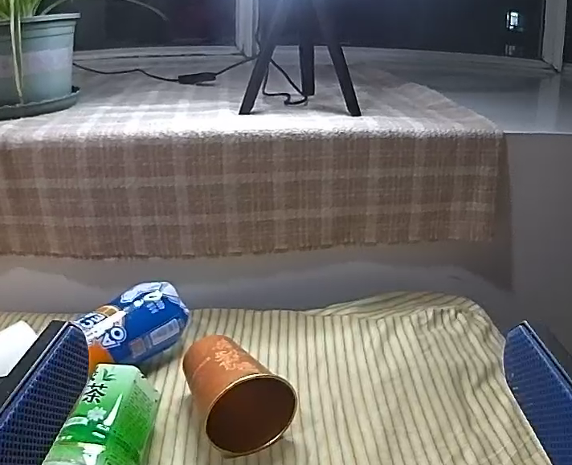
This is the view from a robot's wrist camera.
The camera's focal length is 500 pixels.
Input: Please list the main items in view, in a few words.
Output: Carton, blue package, cup, potted plant, tripod legs, cloths
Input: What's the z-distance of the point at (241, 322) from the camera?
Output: 50.1cm
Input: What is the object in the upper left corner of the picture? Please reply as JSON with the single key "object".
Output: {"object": "potted plant"}
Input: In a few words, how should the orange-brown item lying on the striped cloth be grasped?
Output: Gently, around its sides, preventing rolling
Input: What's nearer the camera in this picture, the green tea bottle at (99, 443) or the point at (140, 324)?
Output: The green tea bottle
